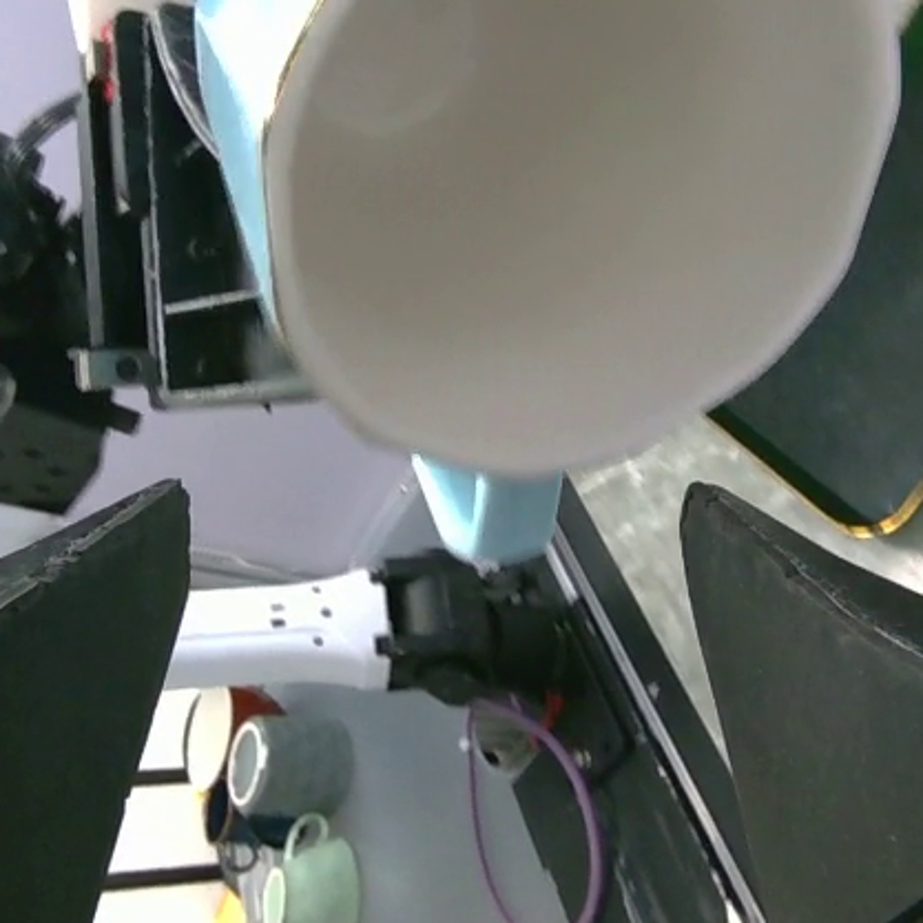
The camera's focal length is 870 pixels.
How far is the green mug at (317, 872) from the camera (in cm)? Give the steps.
Real size ≈ 7.3 cm
Opposite edges: (271, 872), (357, 872)
Apparent size = 357 − 271 = 86 px
Depth = focal length × real size ÷ apparent size = 870 × 7.3 ÷ 86 = 73.8 cm
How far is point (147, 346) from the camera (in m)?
0.224
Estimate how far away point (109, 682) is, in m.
0.114
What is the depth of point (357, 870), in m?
0.751
